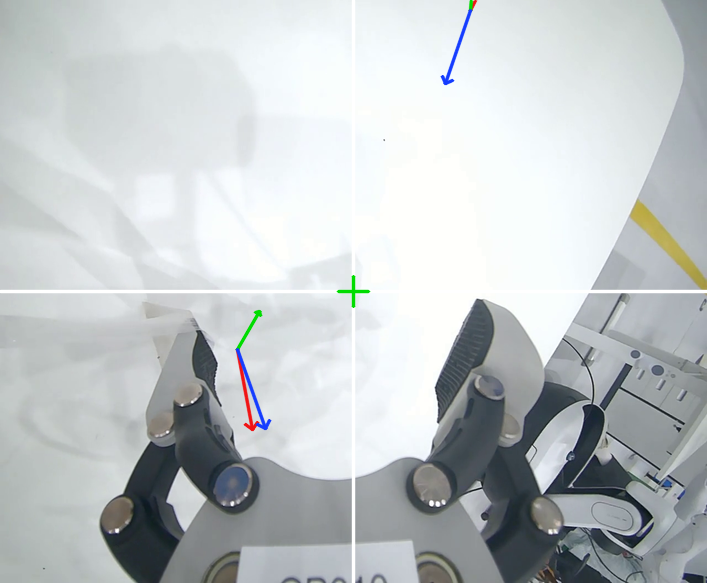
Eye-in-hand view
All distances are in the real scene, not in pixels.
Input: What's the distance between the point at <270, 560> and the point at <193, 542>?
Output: Approx. 19 millimeters.
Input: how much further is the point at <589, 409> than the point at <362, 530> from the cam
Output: Approx. 1015 millimeters.
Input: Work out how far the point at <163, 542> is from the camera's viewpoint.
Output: Approx. 65 millimeters.
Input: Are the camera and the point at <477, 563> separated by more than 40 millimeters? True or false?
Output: True.
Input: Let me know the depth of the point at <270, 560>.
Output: Approx. 52 millimeters.
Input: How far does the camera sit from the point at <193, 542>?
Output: Approx. 56 millimeters.
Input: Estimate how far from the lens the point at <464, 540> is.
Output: Approx. 57 millimeters.
